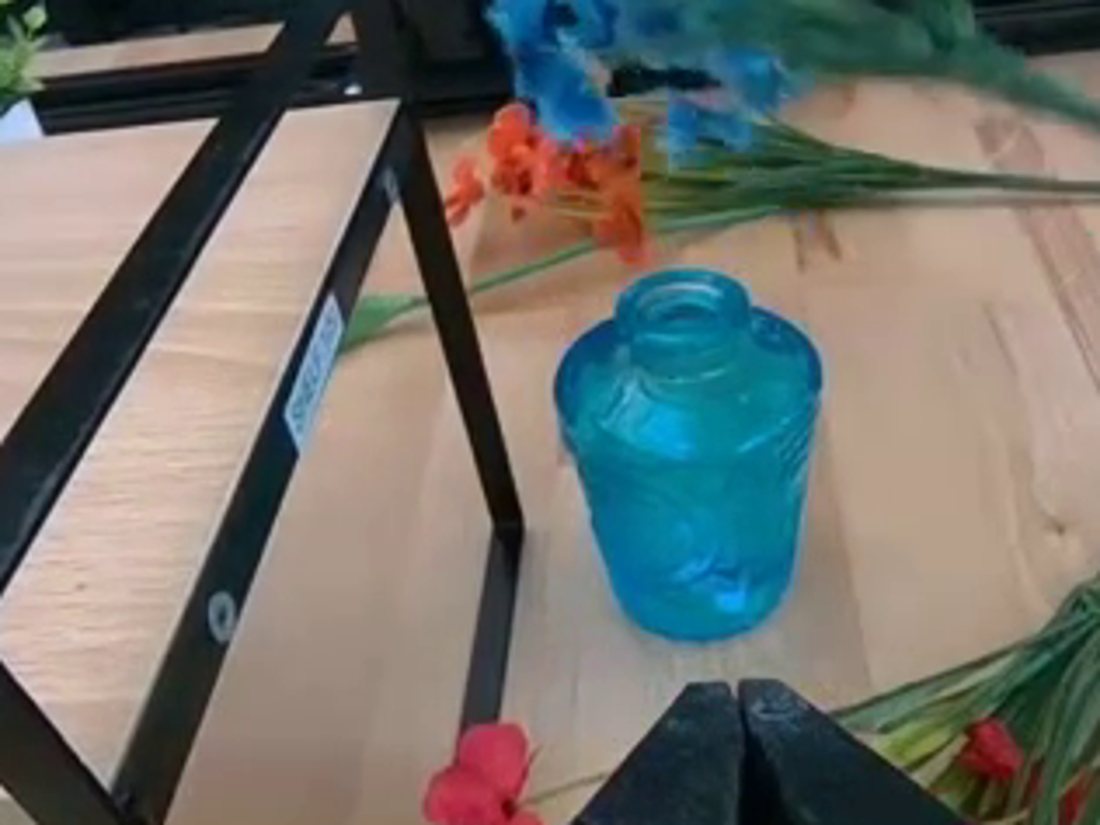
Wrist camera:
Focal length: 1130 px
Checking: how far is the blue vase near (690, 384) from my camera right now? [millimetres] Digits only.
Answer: 285
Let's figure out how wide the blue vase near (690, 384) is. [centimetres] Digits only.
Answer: 6.5
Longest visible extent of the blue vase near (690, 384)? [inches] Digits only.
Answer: 4.1
